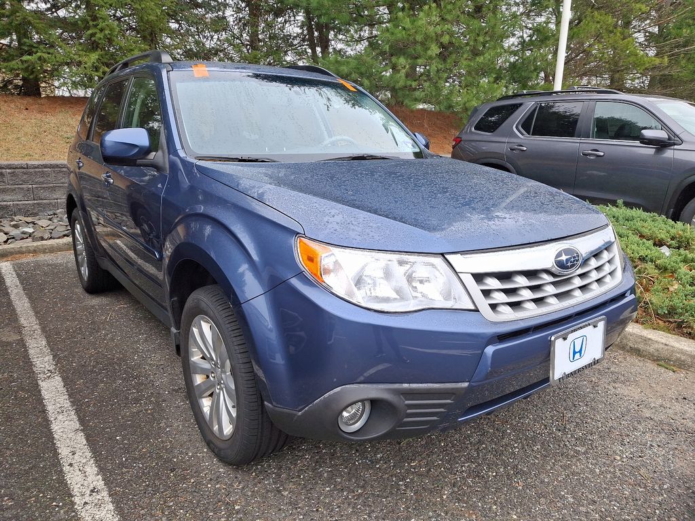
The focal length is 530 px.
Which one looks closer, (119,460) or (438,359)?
(438,359)

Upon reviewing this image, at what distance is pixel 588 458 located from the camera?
233 centimetres

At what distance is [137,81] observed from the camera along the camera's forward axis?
3.28 m

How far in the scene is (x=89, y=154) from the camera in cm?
379

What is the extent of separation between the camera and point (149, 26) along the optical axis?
984 cm

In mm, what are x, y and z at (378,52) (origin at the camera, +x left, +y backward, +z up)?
(-576, -9969, 3881)

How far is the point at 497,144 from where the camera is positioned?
662cm

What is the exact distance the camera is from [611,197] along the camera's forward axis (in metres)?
5.70

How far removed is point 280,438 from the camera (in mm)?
2082

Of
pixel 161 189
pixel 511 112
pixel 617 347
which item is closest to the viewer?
pixel 161 189

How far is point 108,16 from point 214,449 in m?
9.19

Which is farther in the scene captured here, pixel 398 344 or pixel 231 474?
pixel 231 474

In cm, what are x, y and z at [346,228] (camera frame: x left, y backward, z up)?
(0, -181, 11)

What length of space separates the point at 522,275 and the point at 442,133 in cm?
1354

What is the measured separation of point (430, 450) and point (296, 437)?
0.60 m

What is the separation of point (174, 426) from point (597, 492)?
6.14 feet

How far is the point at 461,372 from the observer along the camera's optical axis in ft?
5.69

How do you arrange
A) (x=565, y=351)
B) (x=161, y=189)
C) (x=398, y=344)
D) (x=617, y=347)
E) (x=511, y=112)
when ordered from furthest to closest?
(x=511, y=112)
(x=617, y=347)
(x=161, y=189)
(x=565, y=351)
(x=398, y=344)

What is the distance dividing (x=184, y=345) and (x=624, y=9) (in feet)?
40.3

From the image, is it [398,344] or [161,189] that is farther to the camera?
[161,189]

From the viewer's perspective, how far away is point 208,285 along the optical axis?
7.36ft

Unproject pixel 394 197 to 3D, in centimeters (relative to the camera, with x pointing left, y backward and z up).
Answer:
(-19, -212, 25)

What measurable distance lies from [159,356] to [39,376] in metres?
0.65
